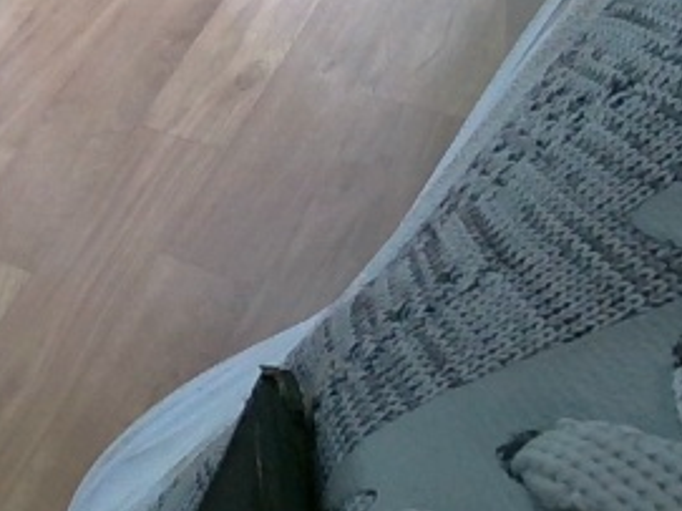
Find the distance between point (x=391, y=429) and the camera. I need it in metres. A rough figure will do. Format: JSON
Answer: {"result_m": 0.08}
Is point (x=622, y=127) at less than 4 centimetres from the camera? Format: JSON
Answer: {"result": false}
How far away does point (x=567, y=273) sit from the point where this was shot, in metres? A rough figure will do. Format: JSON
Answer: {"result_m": 0.08}
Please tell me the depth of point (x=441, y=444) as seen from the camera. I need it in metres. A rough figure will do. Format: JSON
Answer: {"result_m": 0.08}
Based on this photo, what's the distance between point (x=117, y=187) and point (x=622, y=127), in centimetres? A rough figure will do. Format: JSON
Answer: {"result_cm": 89}
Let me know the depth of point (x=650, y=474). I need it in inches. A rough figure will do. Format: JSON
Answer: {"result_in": 3}
